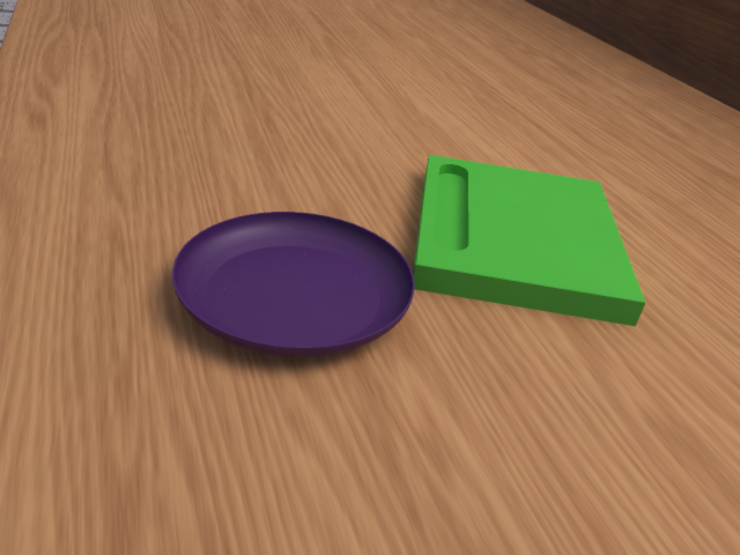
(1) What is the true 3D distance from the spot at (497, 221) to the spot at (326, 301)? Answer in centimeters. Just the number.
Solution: 14.4
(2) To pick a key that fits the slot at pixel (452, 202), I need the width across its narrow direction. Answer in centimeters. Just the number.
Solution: 2.3
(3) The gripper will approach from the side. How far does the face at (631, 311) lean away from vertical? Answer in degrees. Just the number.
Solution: 0
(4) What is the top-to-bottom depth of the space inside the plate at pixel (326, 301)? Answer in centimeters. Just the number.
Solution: 1.5
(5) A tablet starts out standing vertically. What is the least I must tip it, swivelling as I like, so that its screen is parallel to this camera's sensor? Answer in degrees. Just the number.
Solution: 34
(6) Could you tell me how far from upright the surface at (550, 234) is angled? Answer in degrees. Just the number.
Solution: 90
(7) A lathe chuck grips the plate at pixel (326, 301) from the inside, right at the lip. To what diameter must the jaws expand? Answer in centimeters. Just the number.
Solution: 13.5
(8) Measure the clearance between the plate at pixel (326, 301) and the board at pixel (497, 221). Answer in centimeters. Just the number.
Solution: 0.4
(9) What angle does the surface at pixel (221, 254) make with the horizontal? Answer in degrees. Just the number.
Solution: 22
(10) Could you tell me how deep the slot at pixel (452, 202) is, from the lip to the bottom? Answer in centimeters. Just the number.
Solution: 0.8
